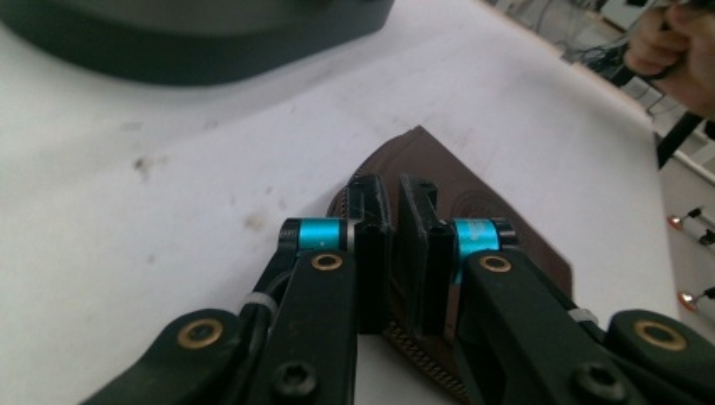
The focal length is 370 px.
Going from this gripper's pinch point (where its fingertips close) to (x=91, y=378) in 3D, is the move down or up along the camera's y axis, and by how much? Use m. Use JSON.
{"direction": "down", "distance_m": 0.041}

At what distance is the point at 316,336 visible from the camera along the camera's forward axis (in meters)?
0.054

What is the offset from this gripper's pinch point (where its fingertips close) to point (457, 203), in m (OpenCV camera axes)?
(0.038, -0.007, 0.061)

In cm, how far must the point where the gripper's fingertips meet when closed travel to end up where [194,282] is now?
7.1

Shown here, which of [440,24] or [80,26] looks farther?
[440,24]

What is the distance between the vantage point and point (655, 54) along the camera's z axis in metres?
0.344

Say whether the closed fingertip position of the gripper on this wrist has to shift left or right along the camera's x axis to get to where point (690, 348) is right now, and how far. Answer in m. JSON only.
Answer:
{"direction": "right", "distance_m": 0.039}

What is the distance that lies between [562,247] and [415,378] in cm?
13.6

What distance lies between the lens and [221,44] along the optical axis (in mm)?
177

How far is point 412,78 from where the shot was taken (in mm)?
280

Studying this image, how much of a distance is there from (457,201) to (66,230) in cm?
15.6

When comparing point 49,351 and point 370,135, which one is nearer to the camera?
point 49,351

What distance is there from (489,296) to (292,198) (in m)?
0.117

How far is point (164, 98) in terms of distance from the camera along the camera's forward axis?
0.175 m

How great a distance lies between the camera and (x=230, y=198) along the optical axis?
0.505ft

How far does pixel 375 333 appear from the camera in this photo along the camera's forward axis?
89mm

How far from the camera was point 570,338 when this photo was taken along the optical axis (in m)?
0.053

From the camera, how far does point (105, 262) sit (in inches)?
4.75

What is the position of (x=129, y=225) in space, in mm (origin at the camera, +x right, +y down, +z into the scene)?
(-83, 8, 131)

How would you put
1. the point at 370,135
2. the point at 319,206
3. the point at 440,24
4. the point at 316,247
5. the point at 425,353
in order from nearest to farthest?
the point at 316,247, the point at 425,353, the point at 319,206, the point at 370,135, the point at 440,24

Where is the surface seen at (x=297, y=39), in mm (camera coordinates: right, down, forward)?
(-36, -98, 221)

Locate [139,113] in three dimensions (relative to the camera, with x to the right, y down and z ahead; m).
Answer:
(-0.099, -0.040, 0.164)

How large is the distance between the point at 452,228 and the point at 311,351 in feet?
0.151

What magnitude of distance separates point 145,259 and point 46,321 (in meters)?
0.031

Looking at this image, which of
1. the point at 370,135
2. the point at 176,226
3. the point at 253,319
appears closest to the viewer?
the point at 253,319

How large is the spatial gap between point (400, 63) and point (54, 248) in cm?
25.0
